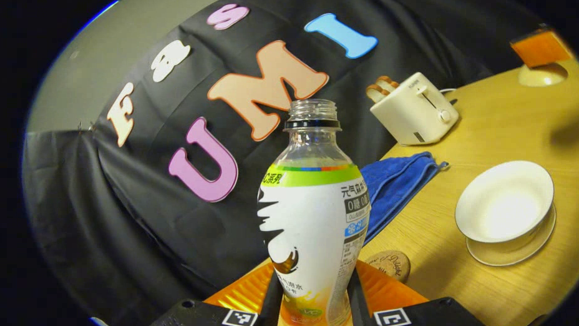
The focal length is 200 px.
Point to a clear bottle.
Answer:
(313, 210)

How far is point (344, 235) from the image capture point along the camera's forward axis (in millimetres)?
75

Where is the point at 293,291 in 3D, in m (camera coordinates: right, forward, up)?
(0.000, 0.085, -0.076)

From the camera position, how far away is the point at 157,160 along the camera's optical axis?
0.578 meters

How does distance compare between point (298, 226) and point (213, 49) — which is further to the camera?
point (213, 49)

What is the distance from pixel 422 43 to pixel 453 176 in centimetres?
60.6

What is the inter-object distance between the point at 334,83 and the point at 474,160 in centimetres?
45.3

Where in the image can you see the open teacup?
(505, 201)

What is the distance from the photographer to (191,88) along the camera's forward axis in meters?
0.577

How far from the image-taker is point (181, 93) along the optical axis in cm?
57.7

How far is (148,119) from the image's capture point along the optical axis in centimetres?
58.0

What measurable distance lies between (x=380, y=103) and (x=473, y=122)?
209 mm

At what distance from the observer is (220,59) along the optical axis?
580 millimetres

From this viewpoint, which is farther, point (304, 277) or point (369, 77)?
point (369, 77)

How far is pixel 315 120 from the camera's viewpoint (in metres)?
0.084

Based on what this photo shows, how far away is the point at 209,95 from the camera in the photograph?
0.567 metres

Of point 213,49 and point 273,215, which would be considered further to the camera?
point 213,49

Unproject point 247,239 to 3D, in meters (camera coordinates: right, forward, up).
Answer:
(-0.135, 0.563, -0.261)

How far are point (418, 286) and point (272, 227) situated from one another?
155 mm
